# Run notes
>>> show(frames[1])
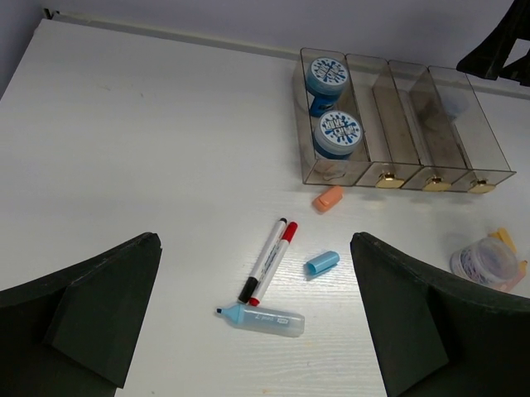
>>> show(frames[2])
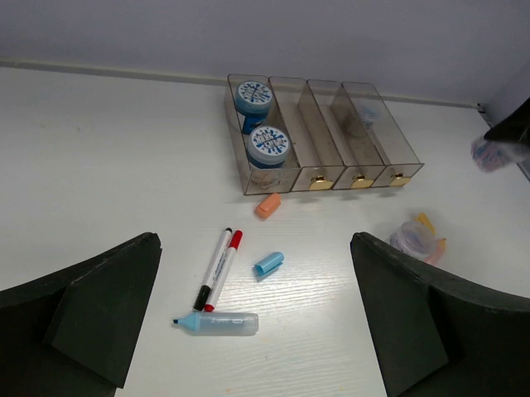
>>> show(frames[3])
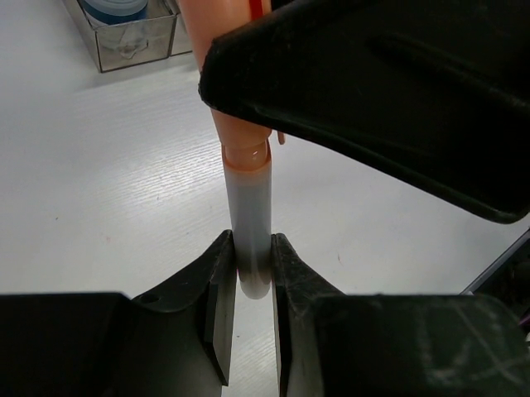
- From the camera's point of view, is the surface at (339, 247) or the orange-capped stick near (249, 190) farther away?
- The surface at (339, 247).
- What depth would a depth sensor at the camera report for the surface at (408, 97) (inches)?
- Approx. 2.6 in.
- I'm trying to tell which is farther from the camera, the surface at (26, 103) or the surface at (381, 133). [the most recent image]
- The surface at (26, 103).
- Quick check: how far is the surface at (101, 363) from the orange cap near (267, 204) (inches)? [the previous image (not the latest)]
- Approx. 15.9 in.
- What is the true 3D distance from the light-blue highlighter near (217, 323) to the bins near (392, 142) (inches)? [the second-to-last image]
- Approx. 17.7 in.
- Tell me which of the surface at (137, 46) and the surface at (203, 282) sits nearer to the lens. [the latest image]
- The surface at (203, 282).
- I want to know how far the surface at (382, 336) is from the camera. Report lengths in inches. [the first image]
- Approx. 4.5 in.
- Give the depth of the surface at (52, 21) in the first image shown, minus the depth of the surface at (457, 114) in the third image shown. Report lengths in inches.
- 18.1 in.
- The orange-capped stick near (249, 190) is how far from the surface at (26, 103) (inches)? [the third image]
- Approx. 12.4 in.
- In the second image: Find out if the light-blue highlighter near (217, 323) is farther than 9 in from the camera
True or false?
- True.
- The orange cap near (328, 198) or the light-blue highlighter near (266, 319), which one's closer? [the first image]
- The light-blue highlighter.
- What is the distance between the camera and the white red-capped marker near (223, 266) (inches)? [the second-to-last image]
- Approx. 17.0 in.
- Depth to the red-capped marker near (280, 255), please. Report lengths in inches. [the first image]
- Approx. 16.2 in.
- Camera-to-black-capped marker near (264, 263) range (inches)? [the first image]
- Approx. 15.8 in.
